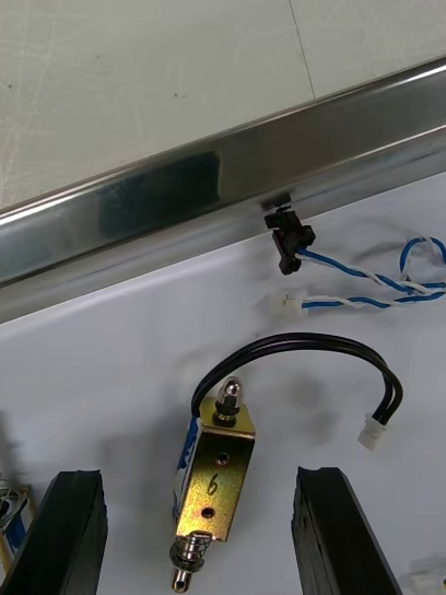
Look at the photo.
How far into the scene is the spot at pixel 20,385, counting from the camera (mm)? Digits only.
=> 107
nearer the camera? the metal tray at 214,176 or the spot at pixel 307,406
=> metal tray at 214,176
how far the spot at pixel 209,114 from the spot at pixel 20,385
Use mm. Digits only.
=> 82
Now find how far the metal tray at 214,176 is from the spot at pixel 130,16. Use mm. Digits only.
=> 52
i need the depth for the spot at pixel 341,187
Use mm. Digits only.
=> 94
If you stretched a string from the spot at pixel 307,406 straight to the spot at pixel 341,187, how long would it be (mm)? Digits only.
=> 60
